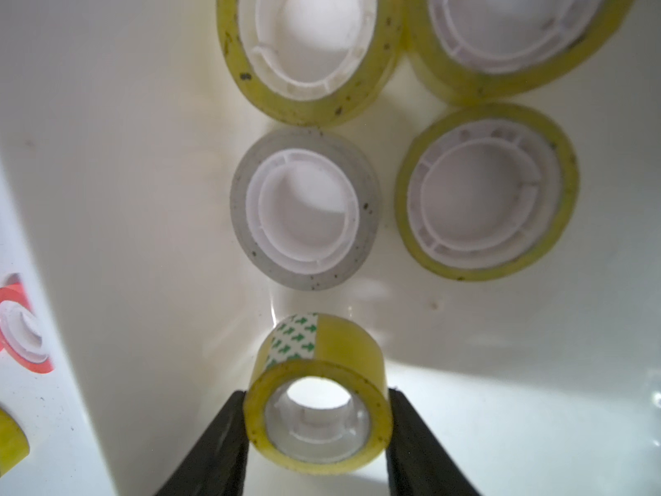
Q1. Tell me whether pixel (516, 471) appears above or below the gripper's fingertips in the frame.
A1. below

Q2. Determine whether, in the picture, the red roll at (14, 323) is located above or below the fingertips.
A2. above

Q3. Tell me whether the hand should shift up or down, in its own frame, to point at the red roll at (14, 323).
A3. down

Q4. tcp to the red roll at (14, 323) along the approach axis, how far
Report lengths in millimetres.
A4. 69 mm

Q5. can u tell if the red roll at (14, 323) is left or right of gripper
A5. left

